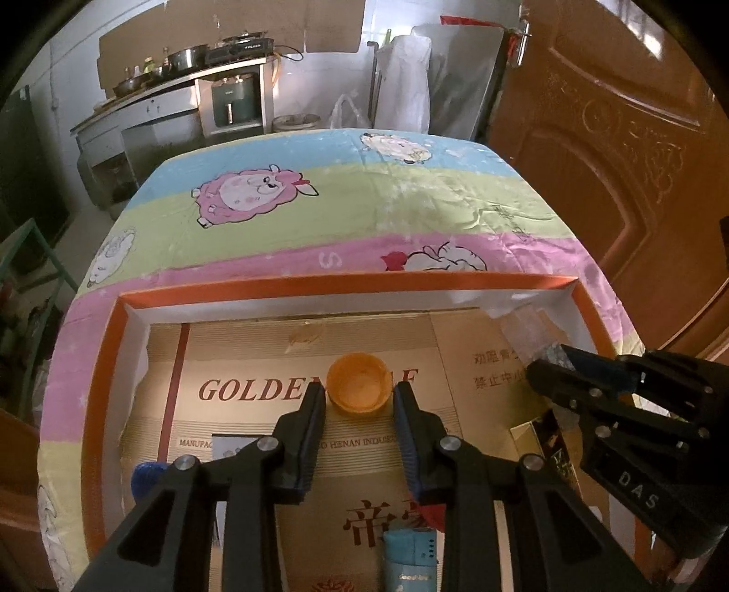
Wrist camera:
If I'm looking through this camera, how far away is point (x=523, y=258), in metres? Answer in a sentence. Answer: The estimated depth of point (x=523, y=258) from the camera is 0.208 m.
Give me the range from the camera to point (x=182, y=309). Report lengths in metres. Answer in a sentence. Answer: Point (x=182, y=309) is at a depth of 0.135 m.
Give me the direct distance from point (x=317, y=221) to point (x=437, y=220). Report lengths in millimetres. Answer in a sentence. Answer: The direct distance between point (x=317, y=221) and point (x=437, y=220) works out to 100 mm.
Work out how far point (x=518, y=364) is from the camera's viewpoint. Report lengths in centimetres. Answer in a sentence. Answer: The distance between the lens and point (x=518, y=364) is 14.7 cm.
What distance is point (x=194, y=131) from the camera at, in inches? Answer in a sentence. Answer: The camera is separated from point (x=194, y=131) by 42.3 in.
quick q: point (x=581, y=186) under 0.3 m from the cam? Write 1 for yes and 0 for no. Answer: 0
